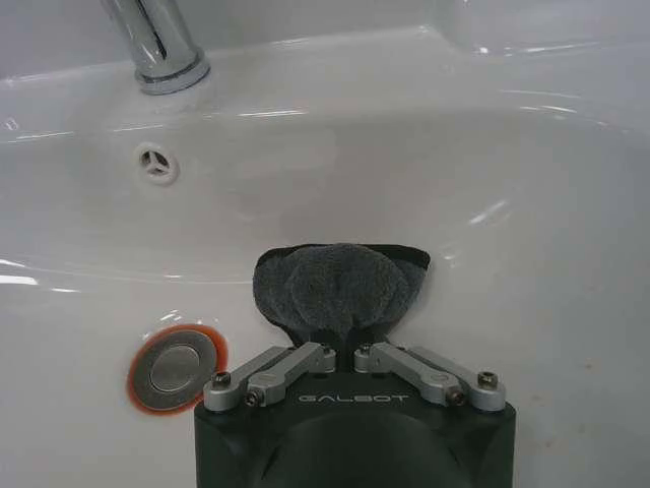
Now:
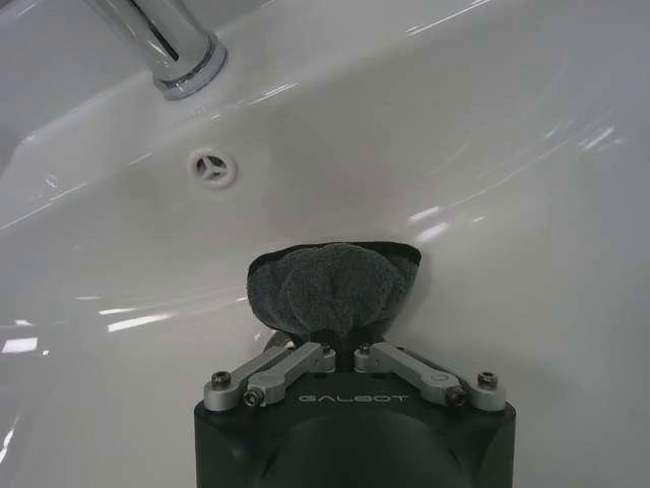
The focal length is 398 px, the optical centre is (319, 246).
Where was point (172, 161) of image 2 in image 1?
[125, 144]
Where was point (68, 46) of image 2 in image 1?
[76, 17]
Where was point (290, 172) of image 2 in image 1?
[227, 190]
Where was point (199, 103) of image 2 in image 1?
[167, 103]
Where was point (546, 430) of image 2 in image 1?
out of view
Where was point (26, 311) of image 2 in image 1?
out of view
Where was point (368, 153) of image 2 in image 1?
[299, 196]
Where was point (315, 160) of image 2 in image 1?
[251, 186]
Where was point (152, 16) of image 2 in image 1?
[151, 19]
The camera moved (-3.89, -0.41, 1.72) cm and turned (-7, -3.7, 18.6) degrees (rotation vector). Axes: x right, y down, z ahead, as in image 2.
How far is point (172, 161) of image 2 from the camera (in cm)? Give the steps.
In image 1: (125, 144)
Lens distortion: small
Corrected for the turn = (125, 144) rotated by (7, 3.7, -18.6) degrees = (121, 159)
Shift in x = 121 − 172 = -51 px
Pixels from centre = 121 − 319 = -198 px
Depth = (focal length × move right − pixels from centre × move ahead) ÷ shift = (398 × (-3.89) − (-198) × 1.72) ÷ (-51) = (-1548.22 − (-340.56)) ÷ (-51) = -1207.66 ÷ (-51) = 23.7 cm
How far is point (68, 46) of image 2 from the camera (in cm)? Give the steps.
In image 1: (76, 17)
Lens distortion: small
Corrected for the turn = (76, 17) rotated by (7, 3.7, -18.6) degrees = (26, 51)
Shift in x = 26 − 68 = -42 px
Pixels from centre = 26 − 319 = -293 px
Depth = (focal length × move right − pixels from centre × move ahead) ÷ shift = (398 × (-3.89) − (-293) × 1.72) ÷ (-42) = (-1548.22 − (-503.96)) ÷ (-42) = -1044.26 ÷ (-42) = 24.9 cm
